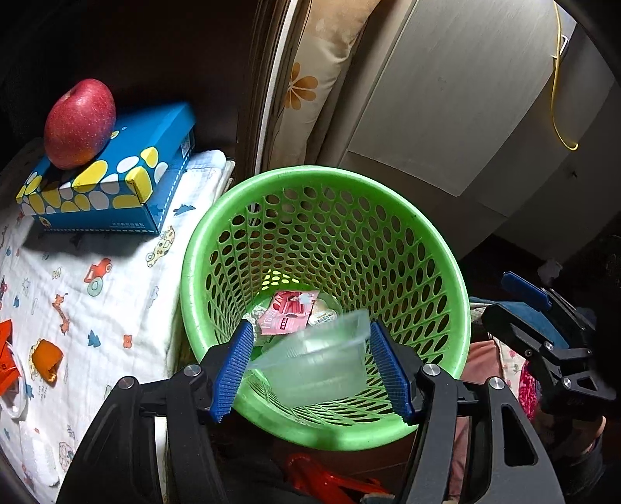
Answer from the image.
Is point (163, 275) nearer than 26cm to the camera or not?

yes

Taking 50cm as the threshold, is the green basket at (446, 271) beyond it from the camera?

no

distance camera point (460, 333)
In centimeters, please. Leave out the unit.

19.1

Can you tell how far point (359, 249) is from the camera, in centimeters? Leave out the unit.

32.8

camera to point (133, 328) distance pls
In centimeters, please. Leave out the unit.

16.0

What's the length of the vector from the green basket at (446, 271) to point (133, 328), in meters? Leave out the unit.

0.317

